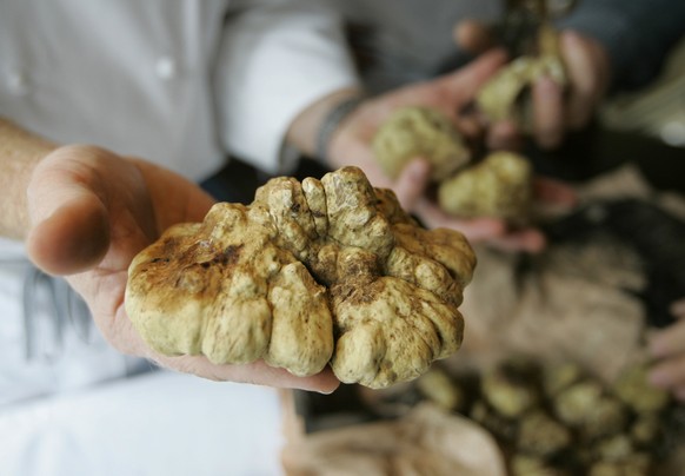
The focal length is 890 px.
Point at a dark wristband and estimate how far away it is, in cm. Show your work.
Position in the image: (333, 124)
Endpoints: (317, 159), (354, 96)
Apparent span = √((354 − 317)² + (159 − 96)²) = 73 px
Real span ≈ 4.8 cm
Depth = focal length × real span / apparent span = 890 × 4.8 / 73 = 58.5 cm
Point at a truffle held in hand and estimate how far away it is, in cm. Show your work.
Position in the image: (305, 283)
Endpoints: (128, 283), (465, 285)
Apparent span = √((465 − 128)² + (285 − 283)²) = 337 px
Real span ≈ 12.8 cm
Depth = focal length × real span / apparent span = 890 × 12.8 / 337 = 33.8 cm
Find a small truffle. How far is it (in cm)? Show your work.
Position in the image: (419, 141)
Endpoints: (374, 136), (467, 149)
Apparent span = √((467 − 374)² + (149 − 136)²) = 94 px
Real span ≈ 5.5 cm
Depth = focal length × real span / apparent span = 890 × 5.5 / 94 = 52.1 cm
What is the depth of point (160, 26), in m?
0.520
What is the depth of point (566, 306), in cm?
56.2
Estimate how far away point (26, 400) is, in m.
0.485
